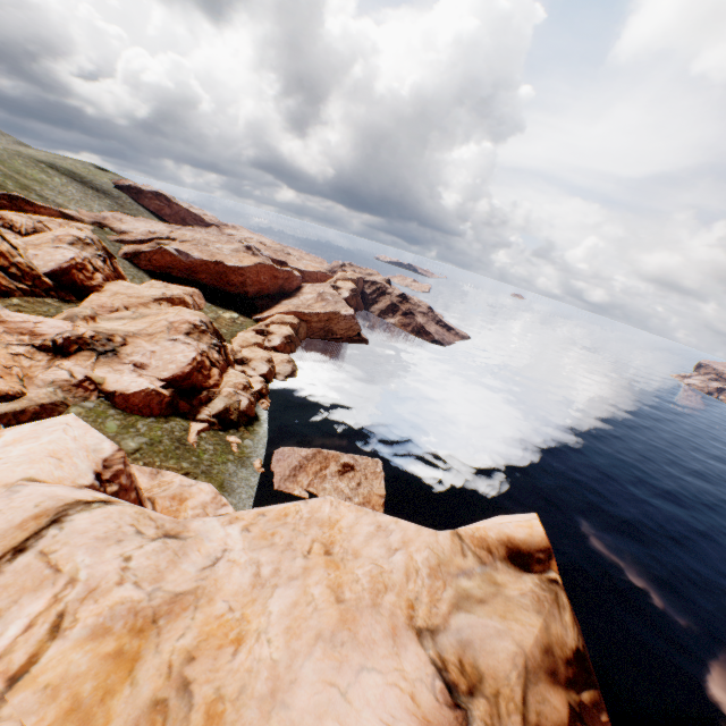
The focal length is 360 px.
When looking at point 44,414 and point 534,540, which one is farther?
point 44,414

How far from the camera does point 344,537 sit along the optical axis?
11.1 m

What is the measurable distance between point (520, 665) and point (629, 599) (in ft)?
136

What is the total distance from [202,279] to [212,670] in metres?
81.9

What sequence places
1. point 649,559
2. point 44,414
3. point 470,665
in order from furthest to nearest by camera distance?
point 649,559 > point 44,414 > point 470,665

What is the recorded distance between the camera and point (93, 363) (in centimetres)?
3922

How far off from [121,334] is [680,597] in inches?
2795

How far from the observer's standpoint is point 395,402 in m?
65.1

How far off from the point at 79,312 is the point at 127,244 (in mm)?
39193

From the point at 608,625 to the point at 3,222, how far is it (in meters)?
89.8

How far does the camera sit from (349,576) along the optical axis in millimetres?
9836

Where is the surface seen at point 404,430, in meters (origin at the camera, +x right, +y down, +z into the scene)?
(6.49, 10.58, 56.88)

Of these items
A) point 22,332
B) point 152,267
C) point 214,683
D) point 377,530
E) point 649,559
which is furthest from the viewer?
point 152,267

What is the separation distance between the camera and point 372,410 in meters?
60.0

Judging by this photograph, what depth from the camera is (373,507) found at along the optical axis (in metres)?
39.4

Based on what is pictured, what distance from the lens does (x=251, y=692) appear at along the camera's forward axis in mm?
6520

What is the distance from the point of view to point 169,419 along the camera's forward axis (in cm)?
3875

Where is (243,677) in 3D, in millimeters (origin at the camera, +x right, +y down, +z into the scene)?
(-2207, 5806, 6695)

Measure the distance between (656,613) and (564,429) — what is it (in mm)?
41686

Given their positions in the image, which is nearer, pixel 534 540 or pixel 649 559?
pixel 534 540

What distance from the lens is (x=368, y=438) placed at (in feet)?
171

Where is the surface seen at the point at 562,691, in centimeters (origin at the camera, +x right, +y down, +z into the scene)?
(533, 879, 971)

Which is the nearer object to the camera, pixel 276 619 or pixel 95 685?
pixel 95 685
